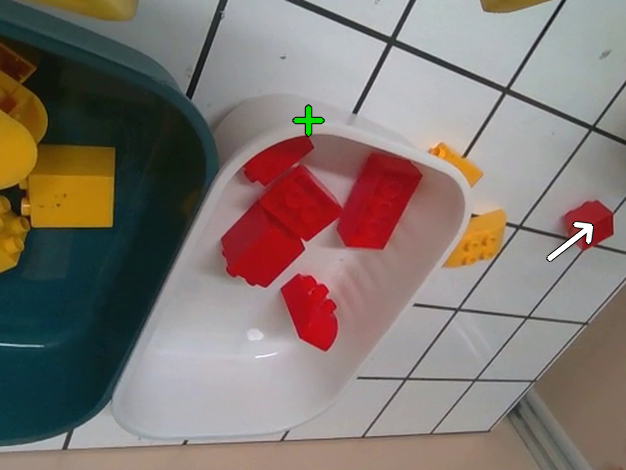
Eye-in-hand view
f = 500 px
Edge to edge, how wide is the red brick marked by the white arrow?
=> 42 millimetres.
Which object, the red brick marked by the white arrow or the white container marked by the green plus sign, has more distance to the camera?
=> The red brick.
